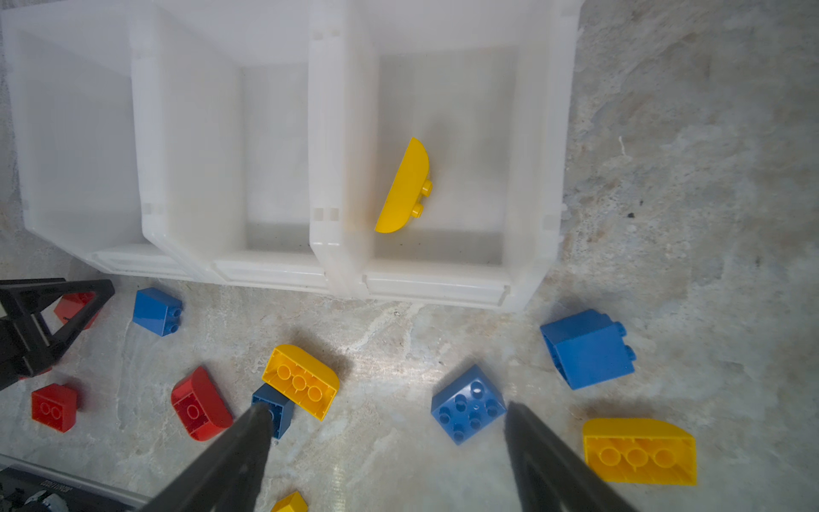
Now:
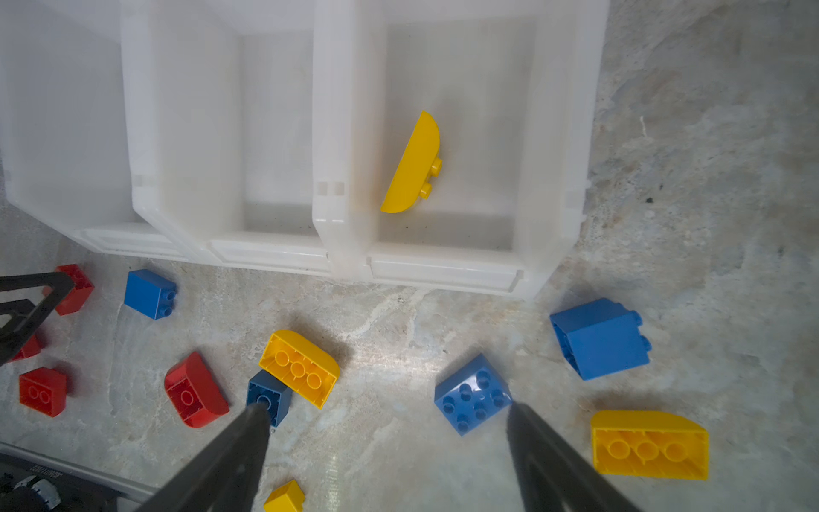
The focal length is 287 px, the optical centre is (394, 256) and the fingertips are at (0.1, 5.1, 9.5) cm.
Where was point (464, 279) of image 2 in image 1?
[456, 294]
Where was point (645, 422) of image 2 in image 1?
[634, 429]
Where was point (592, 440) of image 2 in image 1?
[584, 447]
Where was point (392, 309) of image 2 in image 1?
[389, 322]
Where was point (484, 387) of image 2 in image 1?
[479, 398]
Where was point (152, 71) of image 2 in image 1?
[161, 107]
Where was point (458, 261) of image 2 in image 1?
[449, 278]
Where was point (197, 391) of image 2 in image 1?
[203, 405]
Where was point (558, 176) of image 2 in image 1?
[536, 199]
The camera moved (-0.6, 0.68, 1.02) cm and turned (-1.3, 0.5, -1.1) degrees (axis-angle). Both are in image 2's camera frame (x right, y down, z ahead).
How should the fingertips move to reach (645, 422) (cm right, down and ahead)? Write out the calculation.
Match in image 1: (634, 429)
Lens distortion: small
Corrected for the turn = (634, 429) rotated by (1.3, -0.5, 1.1) degrees = (623, 423)
Disparity in x = 623 − 645 = -22 px
Pixels from centre = 623 − 394 = 229 px
Depth = (focal length × move right − pixels from centre × move ahead) / disparity = (287 × (-0.6) − 229 × 1.02) / (-22) = (-172.2 − 233.58) / (-22) = -405.78 / (-22) = 18.4 cm
Right of the camera ≈ 16.2 cm
Down from the camera ≈ 9.9 cm
From the fingertips = (right, down, depth) − fingertips = (16.2, 9.9, 18.4) − (0.1, 5.1, 9.5) = (16.1, 4.8, 8.9) cm
Would closing now pinch that exact spot? no
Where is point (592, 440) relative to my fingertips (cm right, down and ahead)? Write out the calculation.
Match in image 1: (584, 447)
Lens distortion: small
Corrected for the turn = (584, 447) rotated by (1.3, -0.5, 1.1) degrees = (574, 440)
Disparity in x = 574 − 592 = -18 px
Pixels from centre = 574 − 394 = 180 px
Depth = (focal length × move right − pixels from centre × move ahead) / disparity = (287 × (-0.6) − 180 × 1.02) / (-18) = (-172.2 − 183.6) / (-18) = -355.8 / (-18) = 19.8 cm
Right of the camera ≈ 13.7 cm
Down from the camera ≈ 11.9 cm
From the fingertips = (right, down, depth) − fingertips = (13.7, 11.9, 19.8) − (0.1, 5.1, 9.5) = (13.6, 6.8, 10.3) cm
Would closing now pinch that exact spot? no
